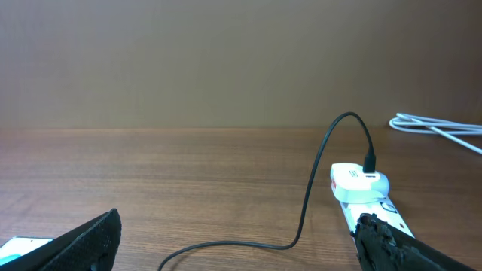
Determine the displacement, expressed in the gripper frame, that brings the fingertips to the phone at (x=19, y=245).
Answer: 29 cm to the left, 19 cm down, 15 cm forward
